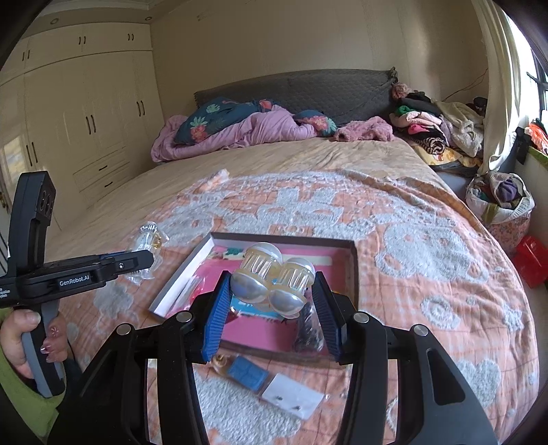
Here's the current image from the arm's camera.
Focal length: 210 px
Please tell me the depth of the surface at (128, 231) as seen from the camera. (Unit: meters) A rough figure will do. 0.61 m
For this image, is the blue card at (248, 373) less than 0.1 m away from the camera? no
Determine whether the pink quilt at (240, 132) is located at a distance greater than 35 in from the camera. yes
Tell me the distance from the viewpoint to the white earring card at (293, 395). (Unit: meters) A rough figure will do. 0.19 m
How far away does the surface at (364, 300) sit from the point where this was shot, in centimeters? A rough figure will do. 29 cm
